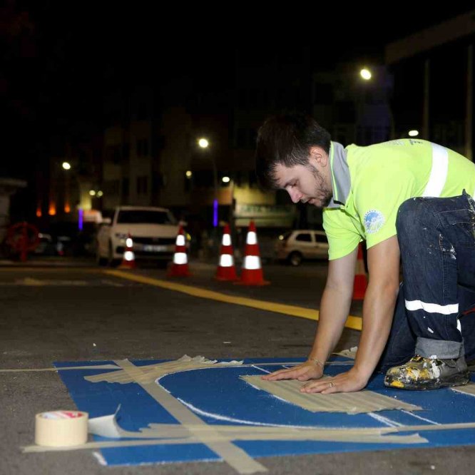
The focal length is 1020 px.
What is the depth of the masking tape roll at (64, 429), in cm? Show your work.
Edges: (34, 429), (88, 429)
True size ≈ 17.6 cm
Size in the image = 88 − 34 = 54 px
Distance = focal length × true size / size in the image = 1020 × 17.6 / 54 = 332.4 cm
